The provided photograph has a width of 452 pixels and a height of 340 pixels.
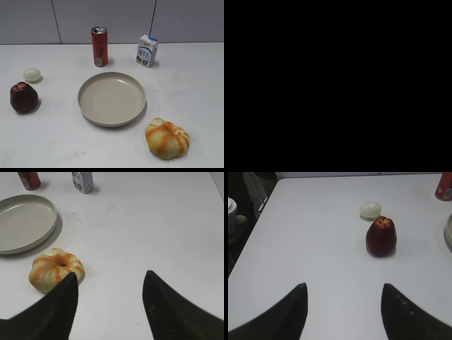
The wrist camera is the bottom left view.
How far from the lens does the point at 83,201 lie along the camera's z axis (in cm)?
55.9

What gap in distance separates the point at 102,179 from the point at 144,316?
496 millimetres

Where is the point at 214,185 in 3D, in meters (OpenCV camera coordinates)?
(0.322, -0.205, 0.550)

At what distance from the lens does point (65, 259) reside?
38.0 cm

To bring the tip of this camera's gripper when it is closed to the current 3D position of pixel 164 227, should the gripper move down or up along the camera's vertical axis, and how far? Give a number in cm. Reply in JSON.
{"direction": "up", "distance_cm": 8.5}

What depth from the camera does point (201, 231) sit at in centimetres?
43.6

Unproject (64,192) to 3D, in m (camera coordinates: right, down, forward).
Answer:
(-0.168, -0.199, 0.598)

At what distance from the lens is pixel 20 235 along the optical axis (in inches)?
19.02

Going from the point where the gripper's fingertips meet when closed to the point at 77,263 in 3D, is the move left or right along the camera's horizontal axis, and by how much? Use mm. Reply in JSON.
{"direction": "left", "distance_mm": 74}

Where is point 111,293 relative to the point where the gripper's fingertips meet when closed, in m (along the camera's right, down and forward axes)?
(-0.002, 0.065, 0.240)

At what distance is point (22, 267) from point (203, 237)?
451 mm

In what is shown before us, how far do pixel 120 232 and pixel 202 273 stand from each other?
217 millimetres

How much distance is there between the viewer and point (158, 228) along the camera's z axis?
1.504ft

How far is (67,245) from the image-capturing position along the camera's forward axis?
0.45 m

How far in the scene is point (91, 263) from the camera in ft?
1.34

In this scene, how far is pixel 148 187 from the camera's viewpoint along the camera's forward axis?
0.57 m

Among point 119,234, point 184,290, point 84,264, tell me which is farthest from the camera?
point 119,234

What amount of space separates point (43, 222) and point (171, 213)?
370mm

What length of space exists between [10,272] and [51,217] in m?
0.19

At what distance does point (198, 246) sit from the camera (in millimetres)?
408

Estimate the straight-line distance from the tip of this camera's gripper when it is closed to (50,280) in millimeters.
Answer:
249

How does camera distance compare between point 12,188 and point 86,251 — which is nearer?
point 86,251

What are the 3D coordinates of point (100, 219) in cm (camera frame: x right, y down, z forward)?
(-3.7, -8.6, 50.0)

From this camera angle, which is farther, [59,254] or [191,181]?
[191,181]

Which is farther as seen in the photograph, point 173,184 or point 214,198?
point 173,184

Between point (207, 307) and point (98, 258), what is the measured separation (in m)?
0.25

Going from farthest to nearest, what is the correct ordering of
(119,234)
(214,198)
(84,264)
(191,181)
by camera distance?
(191,181) → (214,198) → (119,234) → (84,264)
